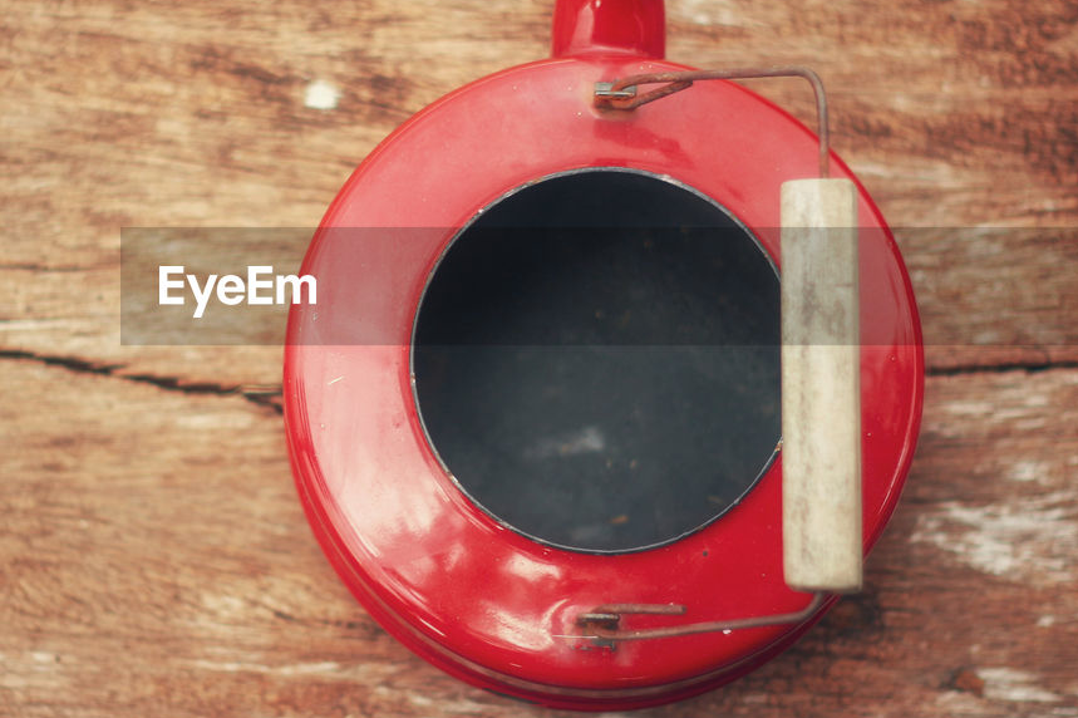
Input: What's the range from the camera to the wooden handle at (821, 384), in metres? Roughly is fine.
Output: 0.28 metres
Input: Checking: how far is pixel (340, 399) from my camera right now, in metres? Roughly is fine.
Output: 0.36 metres
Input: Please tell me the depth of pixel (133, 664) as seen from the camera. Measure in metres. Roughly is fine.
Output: 0.43 metres
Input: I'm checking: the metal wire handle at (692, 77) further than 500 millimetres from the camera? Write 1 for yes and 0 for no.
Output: 0
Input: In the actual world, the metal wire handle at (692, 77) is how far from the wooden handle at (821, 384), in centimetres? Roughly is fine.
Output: 10 centimetres
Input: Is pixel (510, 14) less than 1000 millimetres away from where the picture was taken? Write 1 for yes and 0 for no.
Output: 1
